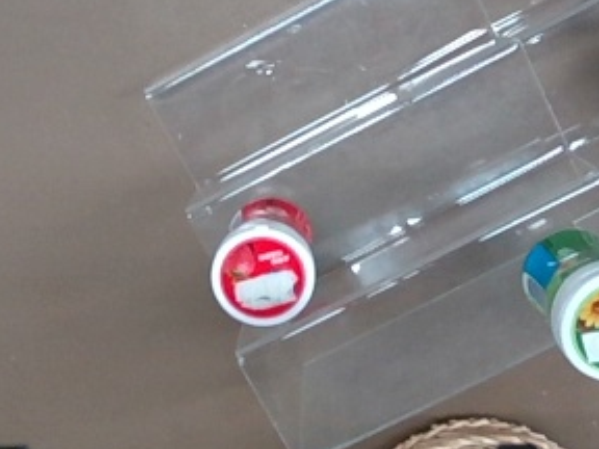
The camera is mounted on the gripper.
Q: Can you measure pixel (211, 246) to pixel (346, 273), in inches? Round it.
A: It comes to 4 in.
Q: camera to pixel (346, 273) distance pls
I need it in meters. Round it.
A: Looks like 0.59 m.
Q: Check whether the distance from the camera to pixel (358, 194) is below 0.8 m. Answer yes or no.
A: yes
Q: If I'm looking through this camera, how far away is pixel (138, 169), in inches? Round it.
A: Its depth is about 23 in.
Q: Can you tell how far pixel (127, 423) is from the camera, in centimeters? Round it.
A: 63 cm from the camera.
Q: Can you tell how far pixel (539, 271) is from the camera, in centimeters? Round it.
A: The depth is 41 cm.
